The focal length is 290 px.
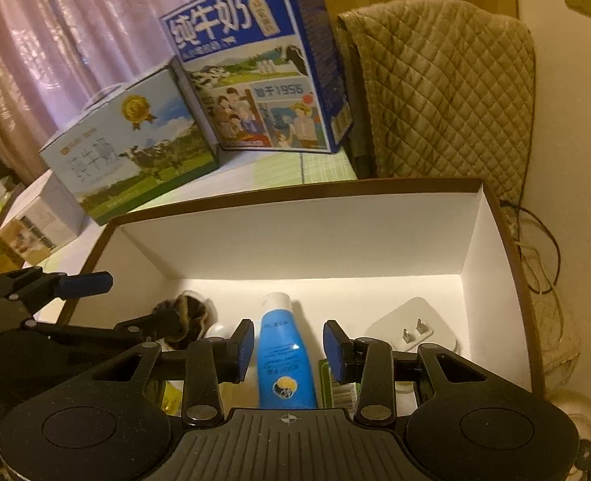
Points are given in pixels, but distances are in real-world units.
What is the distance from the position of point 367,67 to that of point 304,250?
342mm

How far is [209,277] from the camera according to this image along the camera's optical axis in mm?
331

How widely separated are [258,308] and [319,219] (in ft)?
0.40

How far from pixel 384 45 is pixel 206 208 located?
391 millimetres

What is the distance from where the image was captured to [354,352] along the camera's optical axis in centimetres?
9.6

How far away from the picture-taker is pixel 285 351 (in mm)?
227

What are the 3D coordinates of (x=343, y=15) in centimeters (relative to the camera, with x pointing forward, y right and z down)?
(36.5, 7.7, -35.5)

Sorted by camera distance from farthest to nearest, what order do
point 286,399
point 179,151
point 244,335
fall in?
point 179,151 > point 286,399 > point 244,335

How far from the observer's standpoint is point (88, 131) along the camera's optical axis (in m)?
0.37

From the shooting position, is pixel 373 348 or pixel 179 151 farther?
pixel 179 151

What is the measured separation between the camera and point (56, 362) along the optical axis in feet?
0.31

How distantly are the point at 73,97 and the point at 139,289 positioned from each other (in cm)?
145.2

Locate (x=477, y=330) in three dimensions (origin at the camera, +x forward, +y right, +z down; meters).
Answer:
(0.193, 0.143, 0.068)

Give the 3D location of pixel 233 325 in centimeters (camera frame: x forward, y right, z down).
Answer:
(29.0, -6.3, 8.7)

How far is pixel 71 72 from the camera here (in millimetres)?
964

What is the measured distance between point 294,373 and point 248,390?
54 mm

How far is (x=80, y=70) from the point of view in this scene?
3.146 ft

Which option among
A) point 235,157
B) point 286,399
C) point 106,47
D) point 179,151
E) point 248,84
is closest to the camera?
point 286,399

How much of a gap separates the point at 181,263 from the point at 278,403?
193 mm

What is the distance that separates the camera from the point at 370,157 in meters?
0.54

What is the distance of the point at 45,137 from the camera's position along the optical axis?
115.1 cm

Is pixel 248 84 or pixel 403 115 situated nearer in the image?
pixel 248 84

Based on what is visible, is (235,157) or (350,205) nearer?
(350,205)
